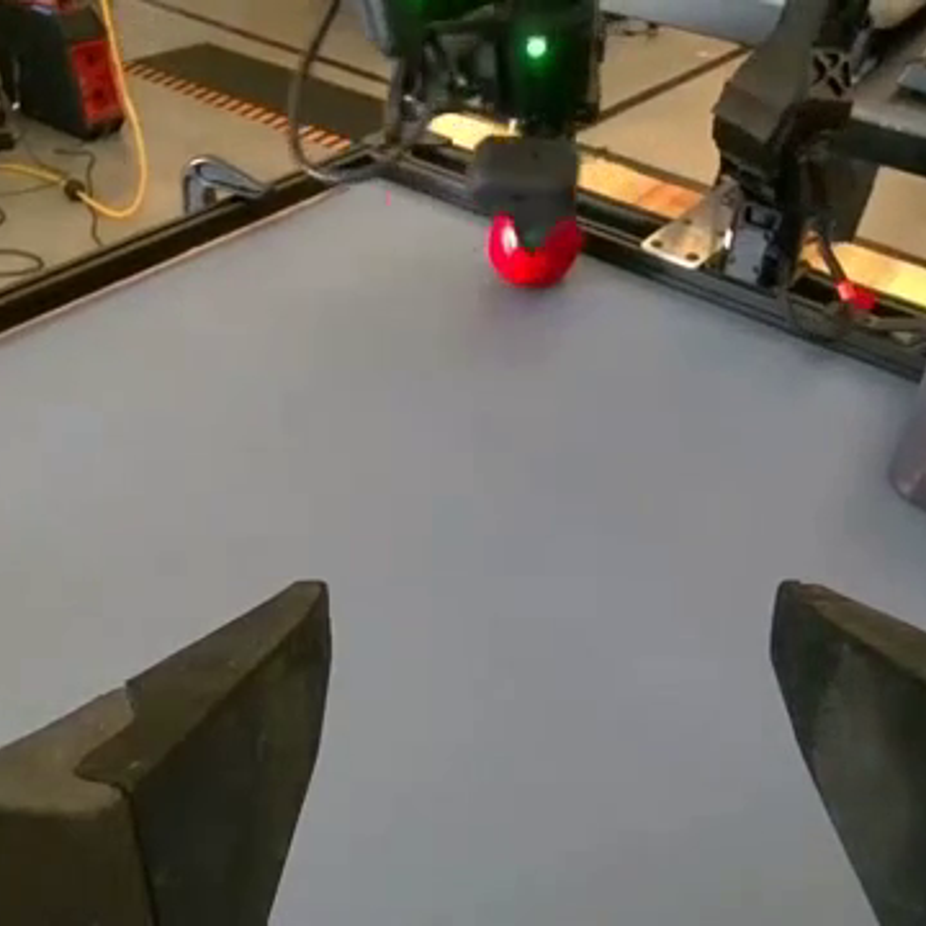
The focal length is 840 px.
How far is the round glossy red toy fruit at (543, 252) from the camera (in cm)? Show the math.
True span ≈ 6.7 cm
Edges: (487, 251), (577, 254)
Span in pixels = √((577 - 487)² + (254 - 251)²) = 90 px
Distance from the camera = focal length · true span / span in pixels = 840 · 6.7 / 90 = 62.5 cm
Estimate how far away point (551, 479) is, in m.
0.48
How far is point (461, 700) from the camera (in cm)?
36.9
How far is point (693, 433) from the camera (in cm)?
51.9
